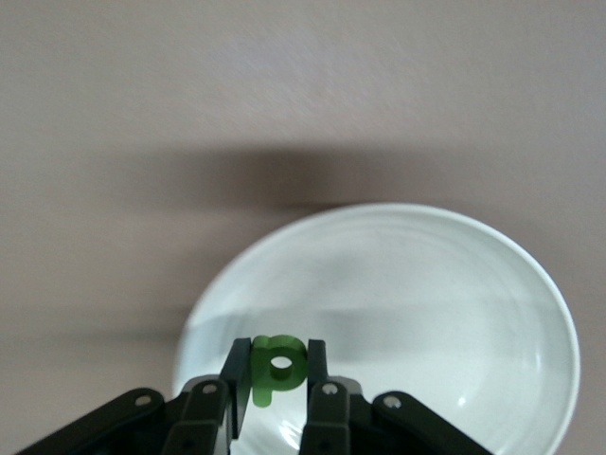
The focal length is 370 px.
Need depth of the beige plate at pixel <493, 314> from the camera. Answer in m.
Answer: 0.187 m
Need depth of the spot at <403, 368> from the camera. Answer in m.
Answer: 0.197 m
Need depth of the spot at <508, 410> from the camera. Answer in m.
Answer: 0.196 m
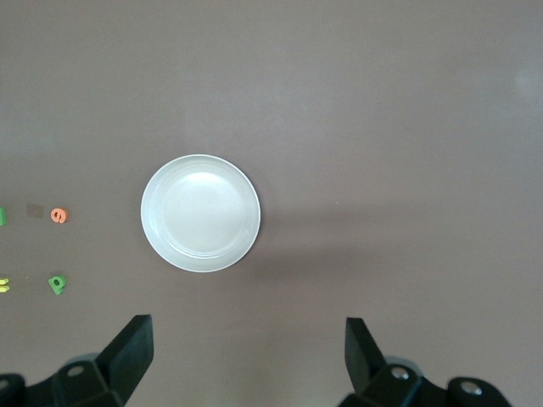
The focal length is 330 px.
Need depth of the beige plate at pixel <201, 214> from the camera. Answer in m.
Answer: 0.563 m
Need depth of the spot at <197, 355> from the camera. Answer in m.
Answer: 0.607 m
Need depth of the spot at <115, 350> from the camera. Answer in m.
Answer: 0.119 m
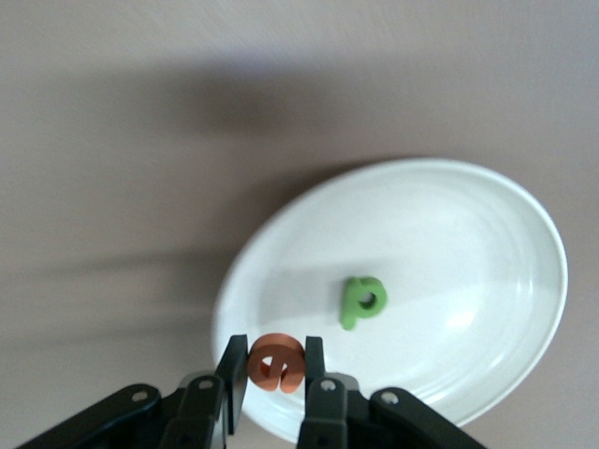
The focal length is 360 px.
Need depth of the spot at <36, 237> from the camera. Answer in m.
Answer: 0.183 m
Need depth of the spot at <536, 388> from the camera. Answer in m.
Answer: 0.270 m
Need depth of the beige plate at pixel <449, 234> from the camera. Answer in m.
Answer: 0.202 m
